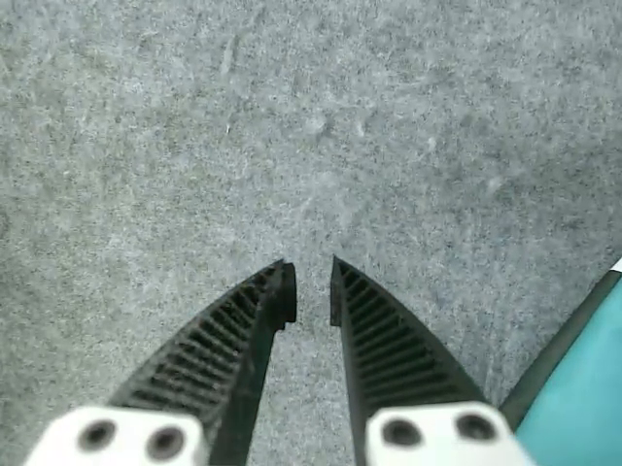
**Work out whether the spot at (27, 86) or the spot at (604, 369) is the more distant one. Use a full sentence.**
Measured from the camera, the farther of the spot at (27, 86) and the spot at (604, 369) is the spot at (27, 86).

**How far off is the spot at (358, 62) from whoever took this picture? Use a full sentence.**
The distance from the camera to the spot at (358, 62) is 22.4 cm.

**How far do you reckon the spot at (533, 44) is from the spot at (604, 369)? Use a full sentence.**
The actual distance between the spot at (533, 44) and the spot at (604, 369) is close to 15.5 cm.

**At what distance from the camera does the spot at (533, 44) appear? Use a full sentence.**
In this image, the depth of the spot at (533, 44) is roughly 21.4 cm.

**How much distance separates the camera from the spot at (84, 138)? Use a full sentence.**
From the viewpoint of this photo, the spot at (84, 138) is 24.2 cm away.

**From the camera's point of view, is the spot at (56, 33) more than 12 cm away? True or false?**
True

